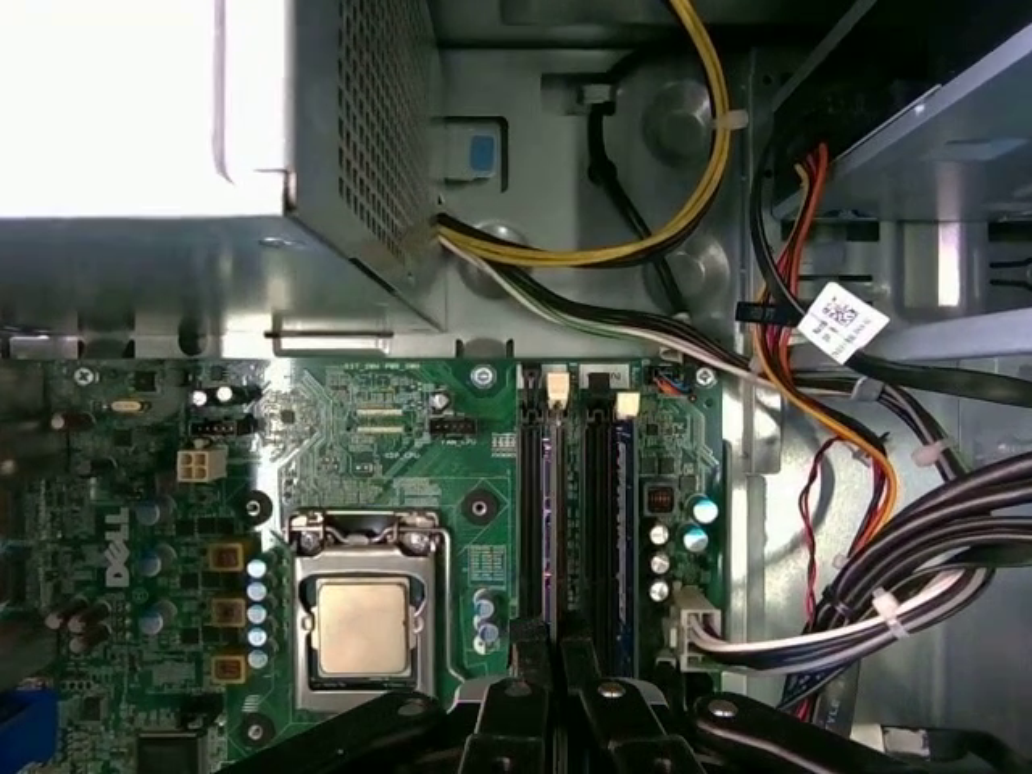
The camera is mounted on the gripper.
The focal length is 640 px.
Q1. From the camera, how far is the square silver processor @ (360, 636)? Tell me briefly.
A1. The square silver processor @ (360, 636) is at a depth of 20.5 cm.

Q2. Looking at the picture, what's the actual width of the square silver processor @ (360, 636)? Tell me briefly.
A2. To grasp the square silver processor @ (360, 636), the gripper must open about 3.1 cm.

